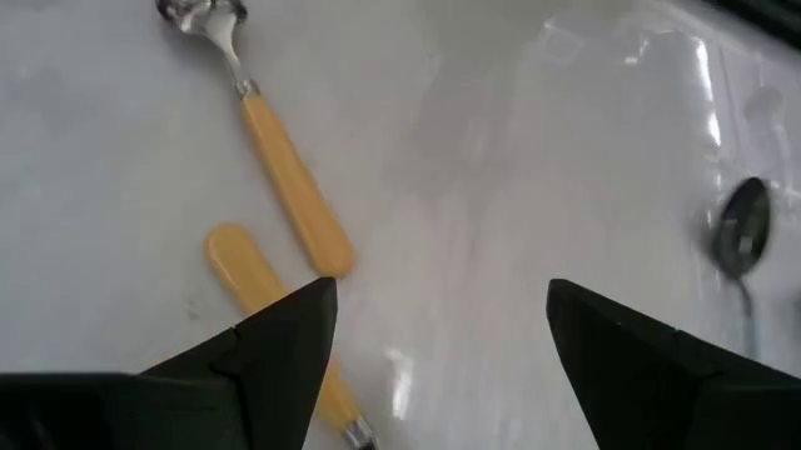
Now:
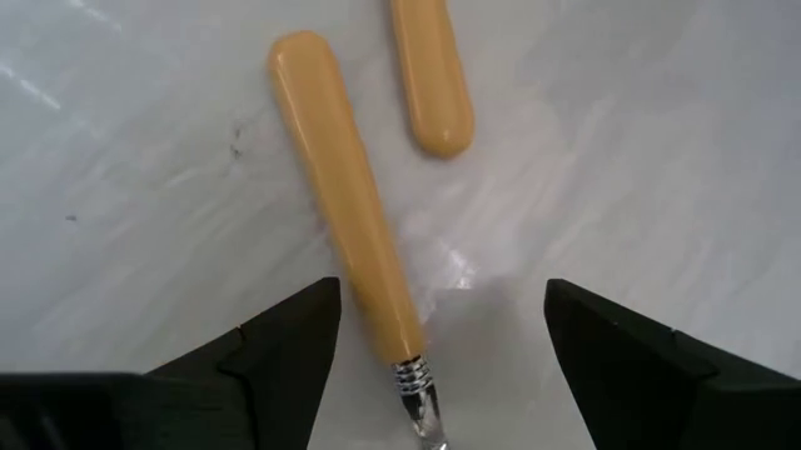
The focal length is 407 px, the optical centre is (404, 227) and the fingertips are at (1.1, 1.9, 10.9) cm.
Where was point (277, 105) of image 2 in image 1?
[215, 275]
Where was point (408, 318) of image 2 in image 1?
[345, 395]
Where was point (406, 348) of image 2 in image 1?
[348, 415]
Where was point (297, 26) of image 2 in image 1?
[219, 222]
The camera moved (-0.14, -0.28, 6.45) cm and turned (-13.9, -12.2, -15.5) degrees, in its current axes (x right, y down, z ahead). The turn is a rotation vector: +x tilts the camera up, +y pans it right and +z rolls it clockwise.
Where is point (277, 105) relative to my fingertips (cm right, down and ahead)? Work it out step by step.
Same point in image 1: (215, 275)
Lens distortion: small
Without the rotation = (215, 275) rotated by (13.9, 12.2, 15.5) degrees = (317, 139)
Parallax in x = 317 - 277 = 40 px
Pixels from centre = 317 - 404 = -87 px
Depth = (focal length * move right - pixels from centre * move ahead) / parallax = (407 * (-0.14) - (-87) * 6.45) / 40 = (-56.98 - (-561.15)) / 40 = 504.17 / 40 = 12.6 cm
Right of the camera = (x - centre x) * depth / focal length = (277 - 404) * 12.6 / 407 = -3.9 cm
Down from the camera = (y - centre y) * depth / focal length = (105 - 227) * 12.6 / 407 = -3.8 cm
Offset = (right, down, depth) - fingertips = (-3.9, -3.8, 12.6) - (1.1, 1.9, 10.9) = (-5.0, -5.7, 1.7) cm
Would closing now pinch that exact spot? no
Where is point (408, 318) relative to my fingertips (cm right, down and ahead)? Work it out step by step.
Same point in image 1: (345, 395)
Lens distortion: small
Without the rotation = (345, 395) rotated by (13.9, 12.2, 15.5) degrees = (406, 279)
Parallax in y = 279 - 318 = -39 px
Pixels from centre = 279 - 227 = 52 px
Depth = (focal length * move down - pixels from centre * move ahead) / parallax = (407 * (-0.28) - 52 * 6.45) / (-39) = (-113.96 - 335.4) / (-39) = -449.36 / (-39) = 11.5 cm
Right of the camera = (x - centre x) * depth / focal length = (408 - 404) * 11.5 / 407 = 0.1 cm
Down from the camera = (y - centre y) * depth / focal length = (318 - 227) * 11.5 / 407 = 2.6 cm
Offset = (right, down, depth) - fingertips = (0.1, 2.6, 11.5) - (1.1, 1.9, 10.9) = (-1.0, 0.7, 0.6) cm
Would closing now pinch that exact spot? yes
